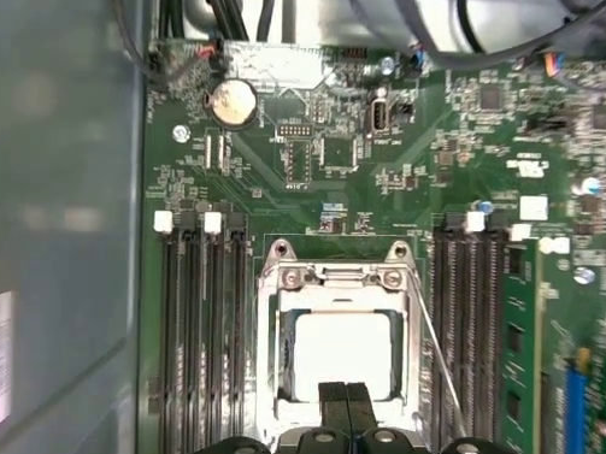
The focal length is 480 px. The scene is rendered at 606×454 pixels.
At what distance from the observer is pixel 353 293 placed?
217 mm

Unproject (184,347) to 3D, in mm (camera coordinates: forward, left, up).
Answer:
(217, 52, -54)

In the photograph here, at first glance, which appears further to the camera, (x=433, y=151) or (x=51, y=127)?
(x=433, y=151)

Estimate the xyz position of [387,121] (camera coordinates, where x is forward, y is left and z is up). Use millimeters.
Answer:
(211, -38, 47)

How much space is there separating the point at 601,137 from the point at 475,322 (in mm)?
112

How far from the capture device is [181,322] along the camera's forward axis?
218 millimetres

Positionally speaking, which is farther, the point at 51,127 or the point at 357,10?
the point at 357,10

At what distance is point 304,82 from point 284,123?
0.070 feet

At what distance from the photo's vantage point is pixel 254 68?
0.219 metres

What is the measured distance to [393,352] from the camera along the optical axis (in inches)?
8.67

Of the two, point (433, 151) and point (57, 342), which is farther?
point (433, 151)

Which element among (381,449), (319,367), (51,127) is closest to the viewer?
(381,449)

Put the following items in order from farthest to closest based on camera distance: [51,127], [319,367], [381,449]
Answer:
[319,367], [51,127], [381,449]

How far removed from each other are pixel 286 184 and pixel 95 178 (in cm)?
8.3

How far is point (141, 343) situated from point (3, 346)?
4.17 inches

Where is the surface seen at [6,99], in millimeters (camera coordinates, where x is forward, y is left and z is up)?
(112, 70, 30)

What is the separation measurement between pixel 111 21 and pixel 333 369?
0.556 feet

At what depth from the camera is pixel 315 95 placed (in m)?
0.221

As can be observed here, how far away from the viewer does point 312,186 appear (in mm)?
222

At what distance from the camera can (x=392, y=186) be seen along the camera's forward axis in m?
0.224

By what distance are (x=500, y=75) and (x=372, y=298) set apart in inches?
4.90

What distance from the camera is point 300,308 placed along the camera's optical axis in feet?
0.713

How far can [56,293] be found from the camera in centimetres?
14.1
